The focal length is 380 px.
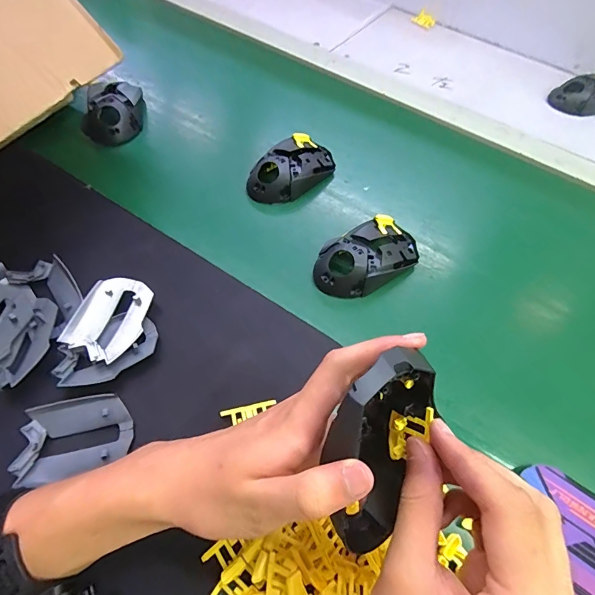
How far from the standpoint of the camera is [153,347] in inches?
13.17

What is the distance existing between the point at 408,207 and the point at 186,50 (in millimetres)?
445

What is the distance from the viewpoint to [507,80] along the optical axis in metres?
0.639

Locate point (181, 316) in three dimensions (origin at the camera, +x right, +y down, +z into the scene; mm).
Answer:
(-107, 18, 356)

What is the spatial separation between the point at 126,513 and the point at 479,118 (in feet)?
2.116

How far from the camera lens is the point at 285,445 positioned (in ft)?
0.634

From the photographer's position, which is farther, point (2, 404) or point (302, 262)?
point (302, 262)

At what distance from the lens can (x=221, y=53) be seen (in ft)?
2.076

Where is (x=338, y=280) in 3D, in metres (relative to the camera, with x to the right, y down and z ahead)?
(0.041, -0.017, 0.380)

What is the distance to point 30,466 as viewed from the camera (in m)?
0.284

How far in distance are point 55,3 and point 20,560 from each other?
16.77 inches

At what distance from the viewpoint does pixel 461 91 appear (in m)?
0.619

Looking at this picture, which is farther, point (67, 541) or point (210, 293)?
point (210, 293)

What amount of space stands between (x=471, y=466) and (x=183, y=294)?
279 mm

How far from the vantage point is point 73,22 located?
355 millimetres

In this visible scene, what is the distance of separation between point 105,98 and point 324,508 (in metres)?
0.528

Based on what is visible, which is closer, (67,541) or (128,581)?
(67,541)

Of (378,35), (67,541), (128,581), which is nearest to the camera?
(67,541)

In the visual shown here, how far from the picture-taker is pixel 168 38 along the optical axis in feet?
2.048

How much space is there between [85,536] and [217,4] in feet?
2.904

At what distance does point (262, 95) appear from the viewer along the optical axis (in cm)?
62.9

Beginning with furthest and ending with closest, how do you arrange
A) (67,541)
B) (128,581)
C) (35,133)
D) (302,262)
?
(35,133)
(302,262)
(128,581)
(67,541)

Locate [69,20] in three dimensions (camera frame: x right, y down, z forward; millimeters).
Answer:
(-209, -254, 353)
